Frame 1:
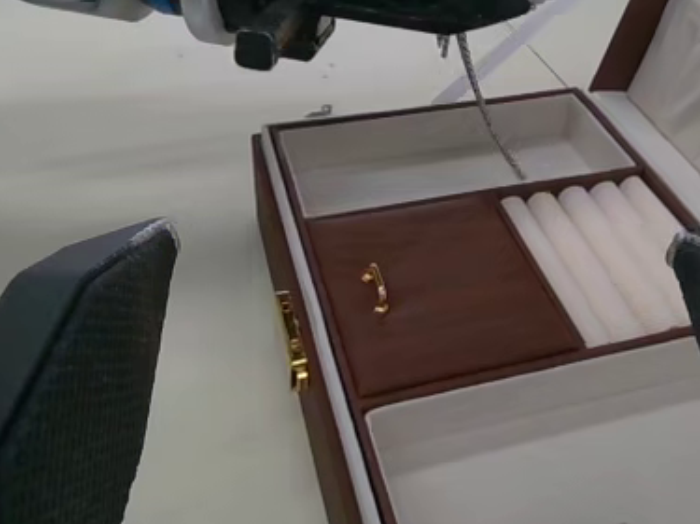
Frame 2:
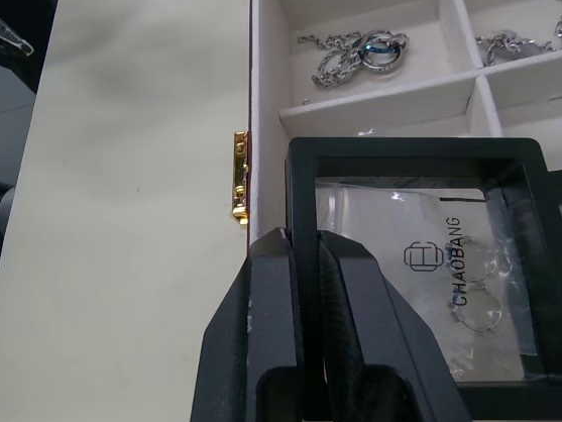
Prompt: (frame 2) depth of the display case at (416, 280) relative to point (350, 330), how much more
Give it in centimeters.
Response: The range offset of the display case at (416, 280) beyond point (350, 330) is 4 cm.

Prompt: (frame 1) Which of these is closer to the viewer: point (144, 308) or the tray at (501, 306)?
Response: Weighing point (144, 308) against the tray at (501, 306) for camera distance, the nearer is point (144, 308).

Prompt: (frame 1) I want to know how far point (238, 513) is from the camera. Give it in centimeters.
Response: Along the camera's viewing axis, point (238, 513) is 26 cm out.

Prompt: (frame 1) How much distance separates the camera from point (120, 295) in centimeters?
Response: Measured from the camera, point (120, 295) is 8 cm away.

